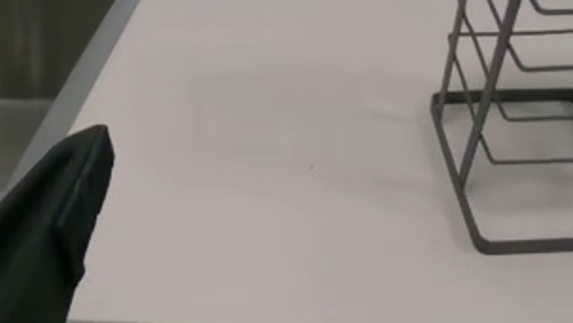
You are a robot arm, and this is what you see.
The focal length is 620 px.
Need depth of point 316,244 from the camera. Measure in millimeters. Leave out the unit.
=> 376
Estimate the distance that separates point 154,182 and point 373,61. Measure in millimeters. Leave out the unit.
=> 218
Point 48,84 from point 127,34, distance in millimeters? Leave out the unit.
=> 222
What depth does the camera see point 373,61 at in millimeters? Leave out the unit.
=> 526
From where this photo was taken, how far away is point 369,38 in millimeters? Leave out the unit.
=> 555
